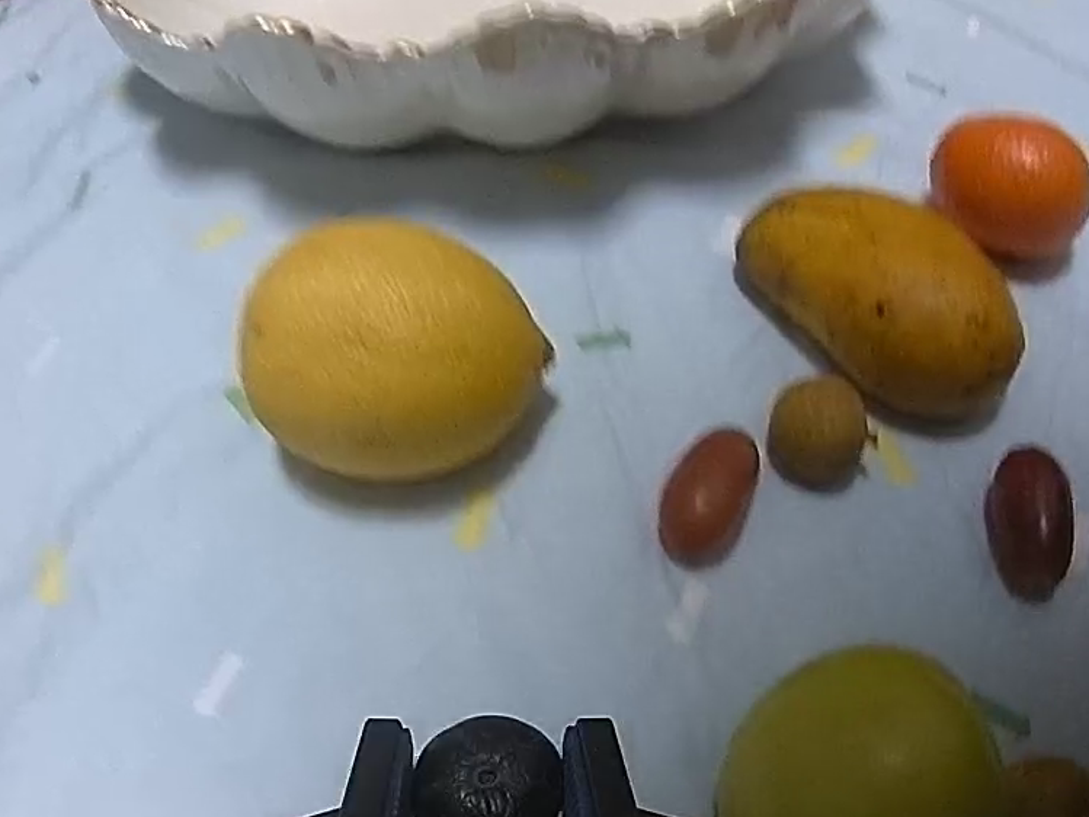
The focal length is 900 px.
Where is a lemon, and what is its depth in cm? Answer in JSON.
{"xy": [387, 355], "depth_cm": 16.2}
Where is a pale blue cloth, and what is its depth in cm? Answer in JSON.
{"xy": [31, 644], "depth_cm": 18.2}
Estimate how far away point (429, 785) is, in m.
0.116
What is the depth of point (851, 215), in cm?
18.7
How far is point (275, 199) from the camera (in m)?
0.249
